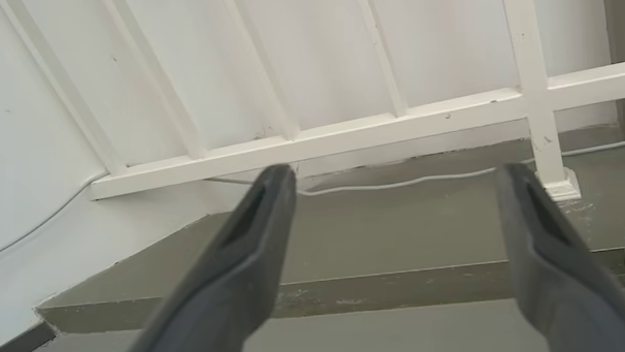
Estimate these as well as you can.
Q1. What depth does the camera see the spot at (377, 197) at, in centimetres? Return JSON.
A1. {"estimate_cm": 93.5}

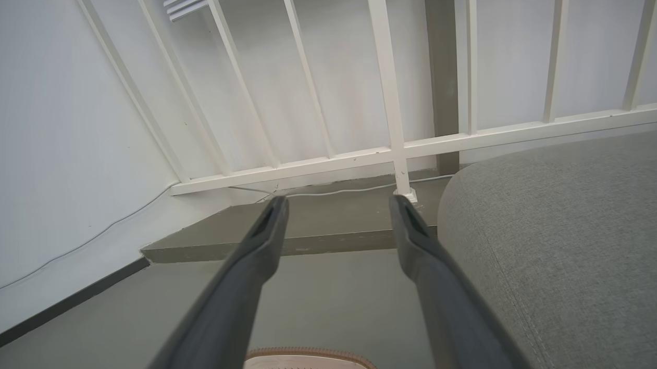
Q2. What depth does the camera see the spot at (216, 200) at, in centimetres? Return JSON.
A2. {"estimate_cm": 106.7}

